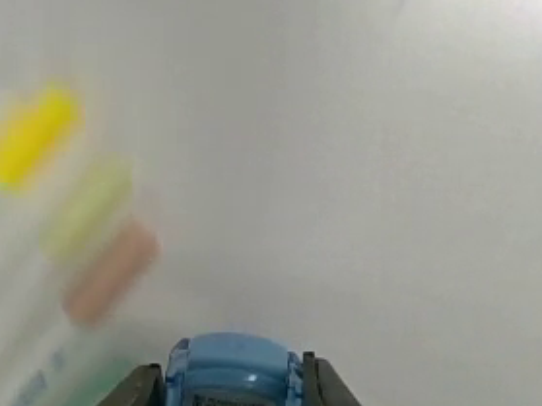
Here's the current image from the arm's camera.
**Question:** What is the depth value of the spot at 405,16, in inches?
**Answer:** 8.0

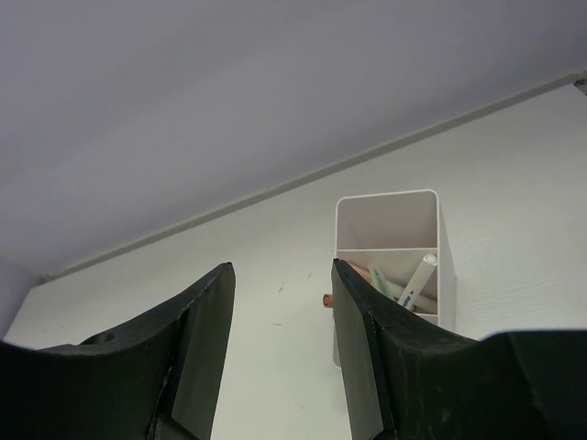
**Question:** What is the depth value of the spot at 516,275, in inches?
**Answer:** 14.4

